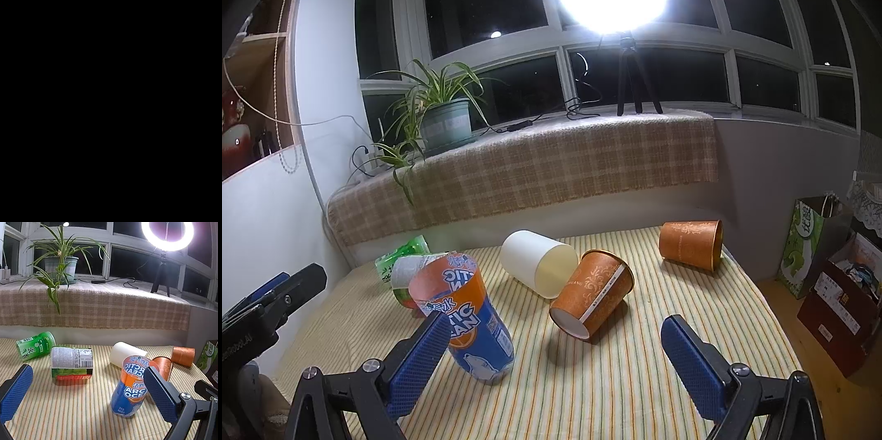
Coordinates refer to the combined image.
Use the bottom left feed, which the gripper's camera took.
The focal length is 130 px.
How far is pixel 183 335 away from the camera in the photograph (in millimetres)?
616

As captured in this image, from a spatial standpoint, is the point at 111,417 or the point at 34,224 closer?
the point at 111,417

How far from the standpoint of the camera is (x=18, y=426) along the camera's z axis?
162 millimetres

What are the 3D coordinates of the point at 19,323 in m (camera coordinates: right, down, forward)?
(-0.317, -0.027, 0.400)

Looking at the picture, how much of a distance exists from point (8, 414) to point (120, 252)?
1.303 metres

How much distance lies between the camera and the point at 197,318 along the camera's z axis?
594 millimetres

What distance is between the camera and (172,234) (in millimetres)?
461

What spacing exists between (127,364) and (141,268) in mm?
1226

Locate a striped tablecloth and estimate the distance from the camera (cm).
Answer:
(65, 419), 21.2 cm

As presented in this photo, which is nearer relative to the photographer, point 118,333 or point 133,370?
point 133,370

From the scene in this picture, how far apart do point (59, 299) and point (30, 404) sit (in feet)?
1.053

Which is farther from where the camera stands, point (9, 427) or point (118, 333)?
point (118, 333)

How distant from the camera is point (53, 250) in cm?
43.0

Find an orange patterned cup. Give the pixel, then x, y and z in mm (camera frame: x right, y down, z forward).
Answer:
(163, 367), at (144, 93, 323)

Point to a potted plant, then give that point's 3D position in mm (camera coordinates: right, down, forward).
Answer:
(60, 267), at (-135, -188, 342)

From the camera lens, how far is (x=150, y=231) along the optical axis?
48.6cm

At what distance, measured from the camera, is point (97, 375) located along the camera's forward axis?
350 millimetres

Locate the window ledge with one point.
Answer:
(82,308)

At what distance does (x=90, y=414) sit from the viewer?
0.238m

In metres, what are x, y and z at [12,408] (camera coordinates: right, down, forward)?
(-0.059, 0.050, 0.058)

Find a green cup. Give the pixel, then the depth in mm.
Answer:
[36, 348], 342 mm

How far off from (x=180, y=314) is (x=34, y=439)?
0.654 metres

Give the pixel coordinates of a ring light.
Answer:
(167,227)
